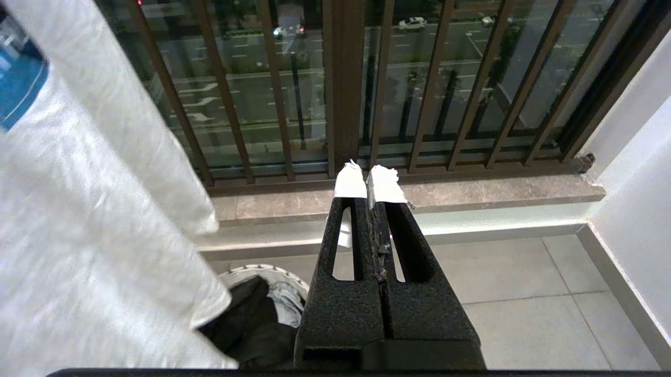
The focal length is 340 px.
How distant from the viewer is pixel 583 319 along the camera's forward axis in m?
1.125

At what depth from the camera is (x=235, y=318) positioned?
32.64 inches

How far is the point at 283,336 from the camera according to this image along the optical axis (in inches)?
31.03

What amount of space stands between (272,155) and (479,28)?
2.291 feet

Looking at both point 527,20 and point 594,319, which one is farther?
point 594,319

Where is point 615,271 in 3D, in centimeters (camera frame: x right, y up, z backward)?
(96.9, -28.6, -116.0)

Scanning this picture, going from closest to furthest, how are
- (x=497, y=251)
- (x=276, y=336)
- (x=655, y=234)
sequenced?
(x=276, y=336) < (x=655, y=234) < (x=497, y=251)

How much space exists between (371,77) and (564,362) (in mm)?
1057

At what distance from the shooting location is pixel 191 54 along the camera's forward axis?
89.2 centimetres

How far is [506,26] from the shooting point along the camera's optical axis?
82.5cm

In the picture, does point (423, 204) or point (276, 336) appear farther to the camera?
point (423, 204)

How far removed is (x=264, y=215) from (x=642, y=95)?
1.130 metres

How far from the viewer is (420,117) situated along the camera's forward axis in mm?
1013

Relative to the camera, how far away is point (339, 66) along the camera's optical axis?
2.856ft

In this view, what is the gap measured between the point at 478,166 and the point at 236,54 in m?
0.813

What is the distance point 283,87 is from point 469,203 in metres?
0.683

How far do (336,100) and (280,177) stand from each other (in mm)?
325

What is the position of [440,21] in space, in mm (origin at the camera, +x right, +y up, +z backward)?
(250, 403, -808)

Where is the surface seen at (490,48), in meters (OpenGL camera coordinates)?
(0.392, 0.357, -0.852)

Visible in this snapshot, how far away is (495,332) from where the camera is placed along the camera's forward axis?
109.7cm

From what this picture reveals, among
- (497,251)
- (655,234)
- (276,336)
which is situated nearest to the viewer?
(276,336)

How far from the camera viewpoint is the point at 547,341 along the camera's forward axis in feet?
3.550
